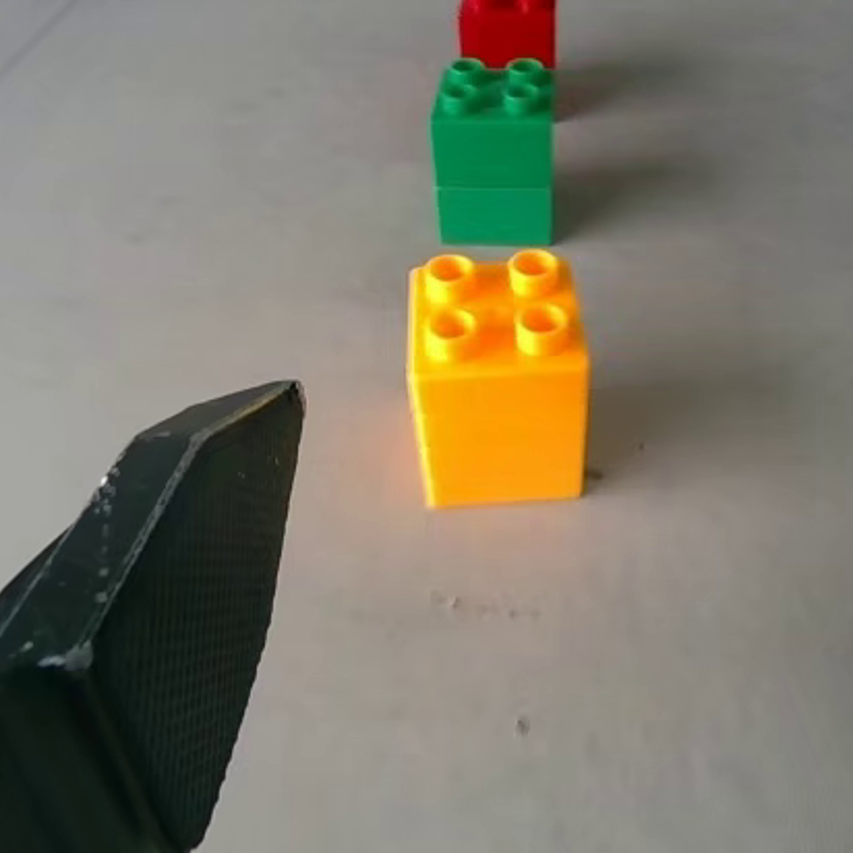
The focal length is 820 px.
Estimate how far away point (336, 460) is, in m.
0.169
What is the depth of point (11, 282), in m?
0.216
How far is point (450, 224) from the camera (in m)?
0.220
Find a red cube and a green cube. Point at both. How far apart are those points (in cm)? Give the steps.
Red cube: at (506, 13), depth ≈ 24.7 cm
Green cube: at (493, 116), depth ≈ 20.2 cm
Gap across the image ≈ 4.5 cm
Depth gap = 24.7 - 20.2 = 4.5 cm
Total distance = √(gap across the image² + depth gap²) = √(4.5² + 4.5²) = 6.4 cm
